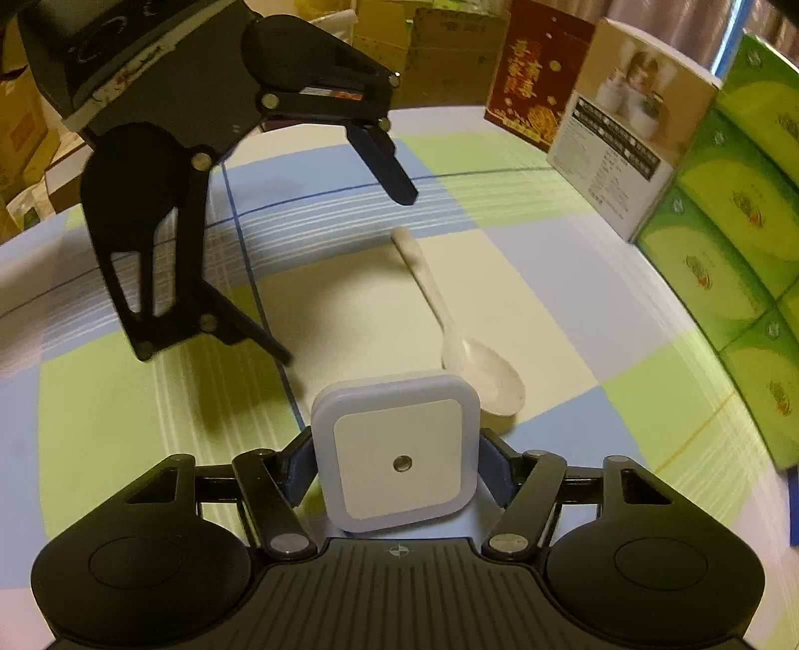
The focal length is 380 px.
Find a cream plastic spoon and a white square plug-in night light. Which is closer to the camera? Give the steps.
Cream plastic spoon: pixel (498, 384), depth ~ 18.6 cm
White square plug-in night light: pixel (395, 443), depth ~ 12.2 cm
Comparison: 12.2 < 18.6
Closer: white square plug-in night light
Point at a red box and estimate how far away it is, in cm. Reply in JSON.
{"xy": [545, 48], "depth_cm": 26.5}
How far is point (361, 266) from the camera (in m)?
0.231
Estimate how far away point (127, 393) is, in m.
0.165
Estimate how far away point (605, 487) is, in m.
0.071
